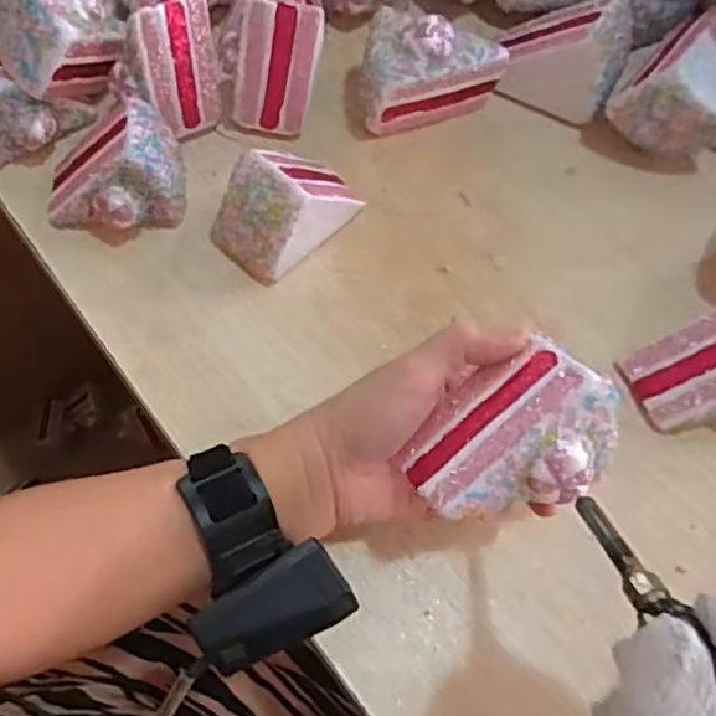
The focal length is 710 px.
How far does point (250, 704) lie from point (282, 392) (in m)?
0.232

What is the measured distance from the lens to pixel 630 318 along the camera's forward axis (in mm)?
468

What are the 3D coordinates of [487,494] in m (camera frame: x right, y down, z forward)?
(0.052, 0.060, 0.324)

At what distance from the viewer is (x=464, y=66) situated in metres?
0.478

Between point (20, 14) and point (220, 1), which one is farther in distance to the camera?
point (220, 1)

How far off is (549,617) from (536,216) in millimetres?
249

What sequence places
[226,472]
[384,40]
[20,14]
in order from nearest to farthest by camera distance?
[226,472], [20,14], [384,40]

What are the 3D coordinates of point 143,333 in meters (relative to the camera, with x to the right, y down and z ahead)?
(-0.134, -0.015, 0.420)

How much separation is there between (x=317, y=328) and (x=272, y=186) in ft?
0.299

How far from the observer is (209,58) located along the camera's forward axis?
451 mm

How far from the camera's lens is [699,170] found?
0.530 m

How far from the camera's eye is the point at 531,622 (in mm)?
388

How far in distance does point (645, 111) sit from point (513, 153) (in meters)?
0.078

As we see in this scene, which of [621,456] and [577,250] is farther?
[577,250]

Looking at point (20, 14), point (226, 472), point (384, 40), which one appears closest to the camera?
point (226, 472)

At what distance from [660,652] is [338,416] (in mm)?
155

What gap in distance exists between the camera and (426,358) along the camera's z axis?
340mm

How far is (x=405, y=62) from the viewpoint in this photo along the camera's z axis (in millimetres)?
468

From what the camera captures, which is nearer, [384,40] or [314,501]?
[314,501]

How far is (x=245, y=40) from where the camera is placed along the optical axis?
44.4 centimetres

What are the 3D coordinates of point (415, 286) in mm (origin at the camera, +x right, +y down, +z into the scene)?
(30, -44, 467)

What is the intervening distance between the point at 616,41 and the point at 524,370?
27.5cm

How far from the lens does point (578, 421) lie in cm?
32.4
